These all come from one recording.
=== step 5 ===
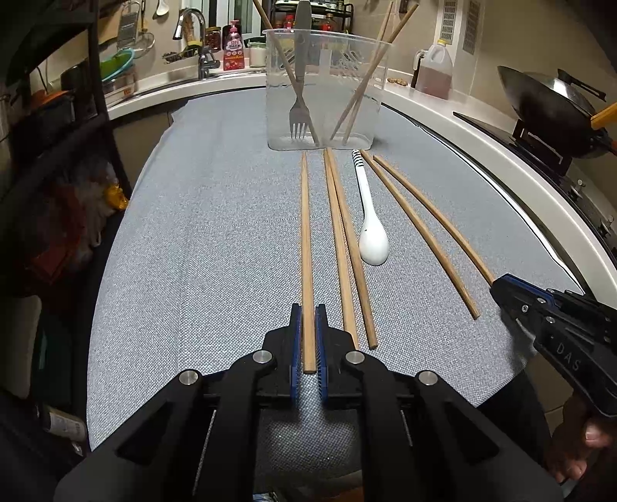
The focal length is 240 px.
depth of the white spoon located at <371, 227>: 0.169 metres
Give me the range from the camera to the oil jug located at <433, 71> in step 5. 0.581 metres
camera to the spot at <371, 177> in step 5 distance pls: 0.242 metres
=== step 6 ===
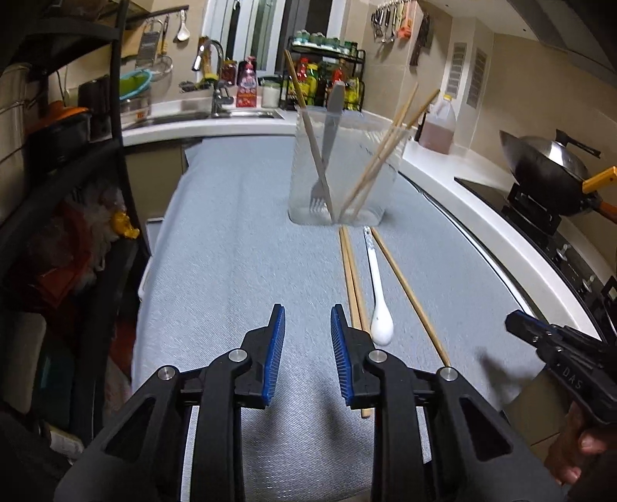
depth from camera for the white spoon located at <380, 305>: 0.217 metres
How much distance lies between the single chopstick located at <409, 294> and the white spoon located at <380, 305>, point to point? 0.052 metres
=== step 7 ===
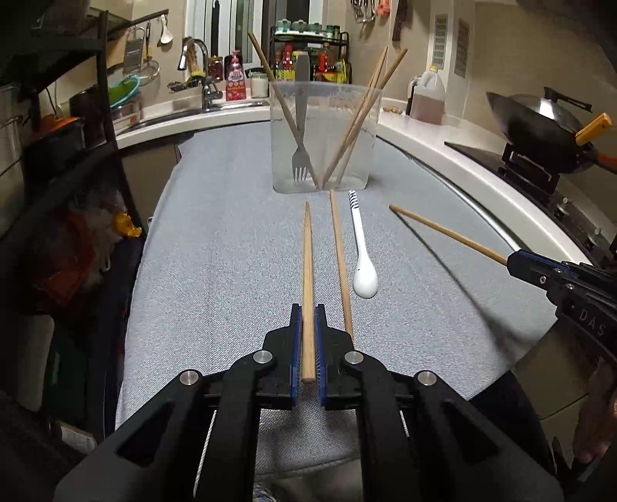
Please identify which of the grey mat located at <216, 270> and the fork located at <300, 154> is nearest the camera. the grey mat
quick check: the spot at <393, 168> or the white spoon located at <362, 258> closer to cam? the white spoon located at <362, 258>
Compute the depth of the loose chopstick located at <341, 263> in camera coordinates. 0.221 metres
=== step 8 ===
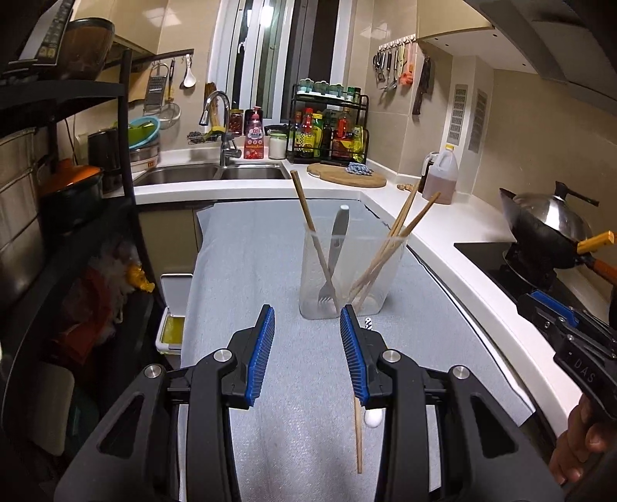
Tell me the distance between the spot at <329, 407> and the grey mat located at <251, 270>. 0.294 metres
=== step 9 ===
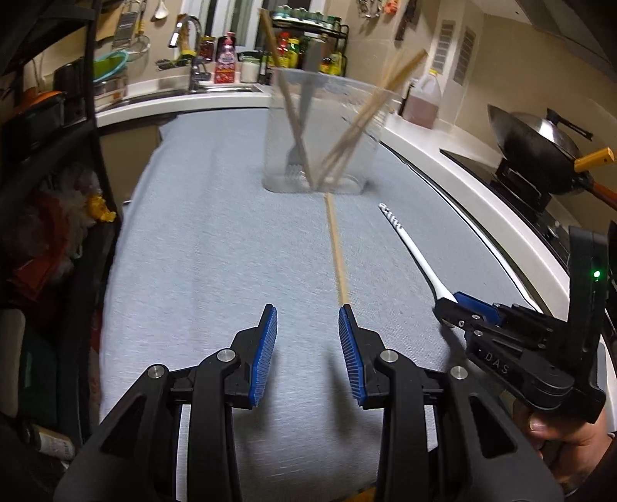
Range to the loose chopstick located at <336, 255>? 0.228 metres
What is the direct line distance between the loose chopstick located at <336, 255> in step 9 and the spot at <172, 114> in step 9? 0.679 metres
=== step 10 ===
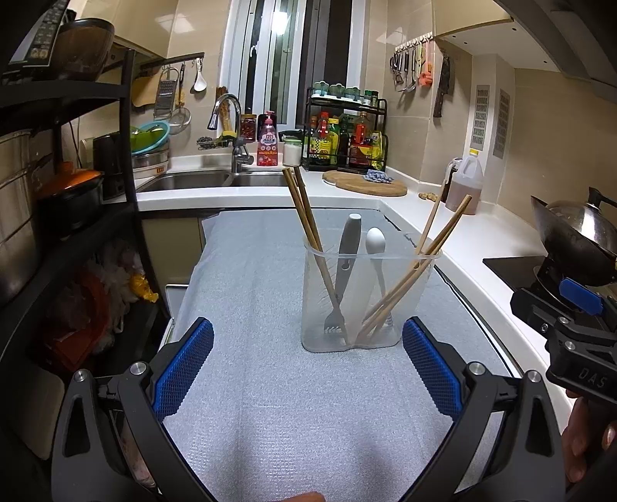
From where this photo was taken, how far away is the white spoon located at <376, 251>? 0.226 metres
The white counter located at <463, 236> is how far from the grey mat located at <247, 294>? 0.561 metres
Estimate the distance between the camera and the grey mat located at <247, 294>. 0.380 metres
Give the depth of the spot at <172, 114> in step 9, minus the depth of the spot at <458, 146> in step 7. 0.087 metres
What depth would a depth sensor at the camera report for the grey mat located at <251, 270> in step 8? 0.454 metres
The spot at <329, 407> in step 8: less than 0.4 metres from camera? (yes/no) yes
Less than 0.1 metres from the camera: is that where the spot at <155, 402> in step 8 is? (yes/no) yes
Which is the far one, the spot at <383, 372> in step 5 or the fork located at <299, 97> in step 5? the fork located at <299, 97> in step 5
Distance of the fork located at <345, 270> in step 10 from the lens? 0.227 metres
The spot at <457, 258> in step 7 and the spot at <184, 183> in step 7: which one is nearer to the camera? the spot at <457, 258> in step 7
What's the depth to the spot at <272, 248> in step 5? 0.164 metres
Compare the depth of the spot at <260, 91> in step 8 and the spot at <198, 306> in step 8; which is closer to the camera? the spot at <198, 306> in step 8
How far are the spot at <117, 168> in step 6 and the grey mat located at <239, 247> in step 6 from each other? 0.681 metres
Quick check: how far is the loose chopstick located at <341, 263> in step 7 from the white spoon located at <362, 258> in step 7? 0.020 metres
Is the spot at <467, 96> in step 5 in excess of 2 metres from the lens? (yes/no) no
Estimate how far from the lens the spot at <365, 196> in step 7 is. 0.328 metres
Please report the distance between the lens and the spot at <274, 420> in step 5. 0.090 metres
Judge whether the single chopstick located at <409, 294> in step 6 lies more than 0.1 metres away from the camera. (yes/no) yes
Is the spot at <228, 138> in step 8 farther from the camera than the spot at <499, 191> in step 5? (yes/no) yes
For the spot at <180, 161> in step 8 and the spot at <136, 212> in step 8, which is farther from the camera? the spot at <180, 161> in step 8
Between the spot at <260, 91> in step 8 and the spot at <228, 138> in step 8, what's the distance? 0.411 metres
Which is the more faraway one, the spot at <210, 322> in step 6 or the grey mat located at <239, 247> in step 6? the grey mat located at <239, 247> in step 6
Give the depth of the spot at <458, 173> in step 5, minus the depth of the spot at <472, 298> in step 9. 0.100 metres
